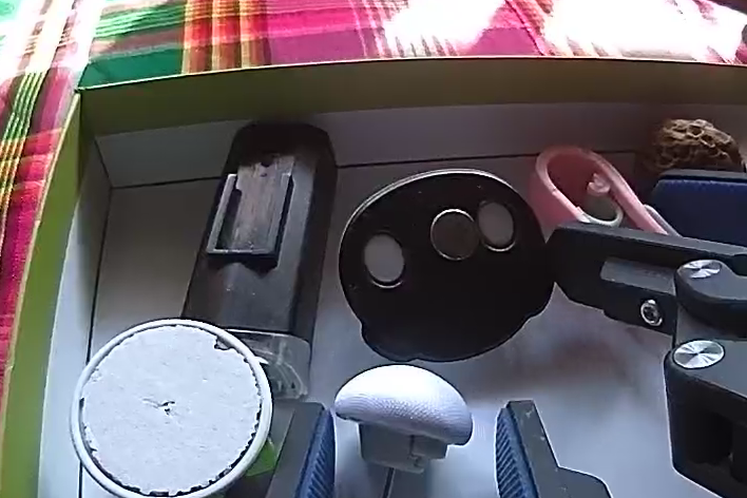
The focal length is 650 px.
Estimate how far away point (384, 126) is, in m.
0.17
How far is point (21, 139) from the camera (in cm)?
17.5
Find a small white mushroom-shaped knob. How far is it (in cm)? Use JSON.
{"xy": [410, 413], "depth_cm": 11.0}
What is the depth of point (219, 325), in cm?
12.1
